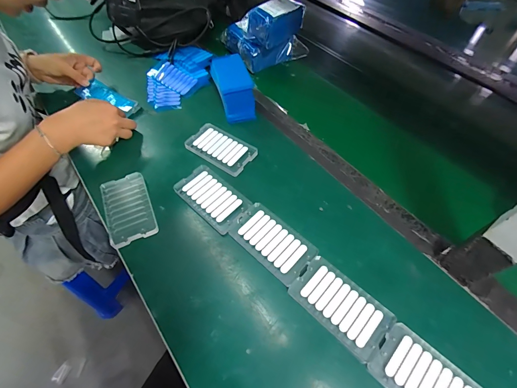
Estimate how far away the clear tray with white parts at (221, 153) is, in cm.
51.5
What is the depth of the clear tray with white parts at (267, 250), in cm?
41.1
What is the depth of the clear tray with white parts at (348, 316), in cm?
36.1
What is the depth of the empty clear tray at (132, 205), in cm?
45.3
